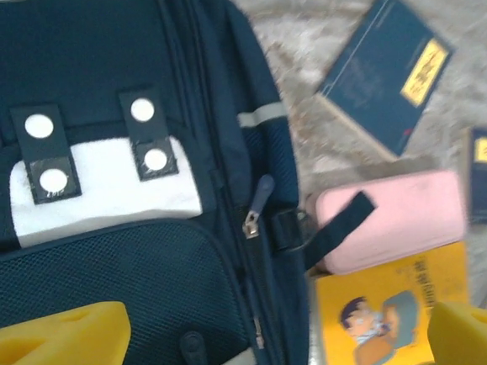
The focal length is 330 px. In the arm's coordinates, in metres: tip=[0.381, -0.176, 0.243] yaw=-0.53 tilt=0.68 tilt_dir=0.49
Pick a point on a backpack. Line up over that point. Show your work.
Backpack: pixel (150, 192)
Spot straight below the gripper: (197, 270)
Gap right in the picture: about -0.030 m
Gap up in the picture: about 0.051 m
Picture right, in the arm's axes = (cos(yaw), sin(yaw)) = (cos(-0.53), sin(-0.53)) = (0.863, -0.506)
Picture up, in the arm's axes = (-sin(yaw), cos(yaw)) = (0.506, 0.863)
Move = gap right * picture right + gap up * picture up = -0.030 * (0.863, -0.506) + 0.051 * (0.506, 0.863) = (0.000, 0.059) m
Target = tip + move = (0.381, -0.176) + (0.000, 0.059) = (0.381, -0.117) m
Length of the move = sqrt(0.000^2 + 0.059^2) = 0.059 m
Lined up already (within 0.02 m)? 0.059 >= 0.02, so no
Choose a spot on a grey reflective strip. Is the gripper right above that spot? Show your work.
Grey reflective strip: pixel (272, 111)
Spot straight below the gripper: (197, 270)
Gap right in the picture: about 0.058 m
Gap up in the picture: about 0.117 m
Picture right, in the arm's axes = (cos(yaw), sin(yaw)) = (cos(-0.53), sin(-0.53)) = (0.863, -0.506)
Picture up, in the arm's axes = (-sin(yaw), cos(yaw)) = (0.506, 0.863)
Move = gap right * picture right + gap up * picture up = 0.058 * (0.863, -0.506) + 0.117 * (0.506, 0.863) = (0.109, 0.072) m
Target = tip + move = (0.381, -0.176) + (0.109, 0.072) = (0.490, -0.104) m
Length of the move = sqrt(0.109^2 + 0.072^2) = 0.131 m
Lined up (within 0.02 m)? 0.131 >= 0.02, so no
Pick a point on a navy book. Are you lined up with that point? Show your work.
Navy book: pixel (378, 86)
Spot straight below the gripper: (197, 270)
Gap right in the picture: about 0.225 m
Gap up in the picture: about 0.197 m
Picture right, in the arm's axes = (cos(yaw), sin(yaw)) = (cos(-0.53), sin(-0.53)) = (0.863, -0.506)
Picture up, in the arm's axes = (-sin(yaw), cos(yaw)) = (0.506, 0.863)
Move = gap right * picture right + gap up * picture up = 0.225 * (0.863, -0.506) + 0.197 * (0.506, 0.863) = (0.294, 0.056) m
Target = tip + move = (0.381, -0.176) + (0.294, 0.056) = (0.675, -0.120) m
Length of the move = sqrt(0.294^2 + 0.056^2) = 0.299 m
Lined up (within 0.02 m)? 0.299 >= 0.02, so no
